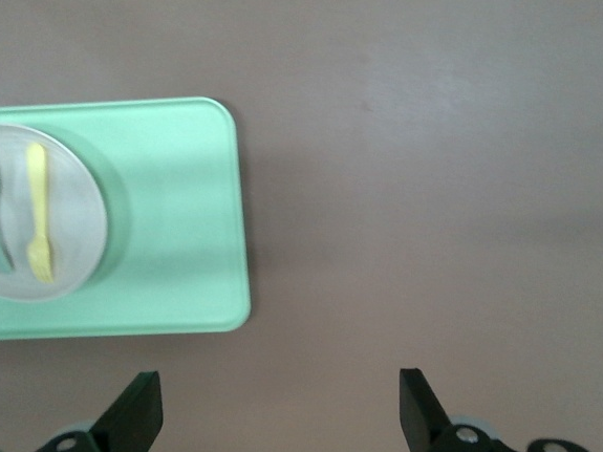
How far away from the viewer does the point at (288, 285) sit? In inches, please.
It's 18.8 inches away.
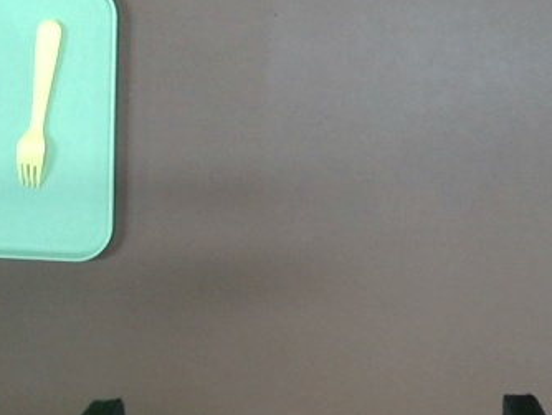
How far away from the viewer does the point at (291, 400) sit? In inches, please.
It's 25.8 inches away.
